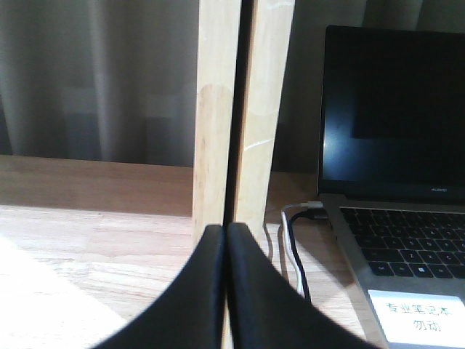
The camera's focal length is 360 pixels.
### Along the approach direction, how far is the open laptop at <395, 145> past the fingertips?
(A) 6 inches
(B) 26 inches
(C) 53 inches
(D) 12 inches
(D)

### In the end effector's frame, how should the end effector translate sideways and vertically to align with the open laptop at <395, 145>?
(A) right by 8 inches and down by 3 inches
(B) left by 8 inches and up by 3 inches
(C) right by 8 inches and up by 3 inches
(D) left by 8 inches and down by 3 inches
(A)

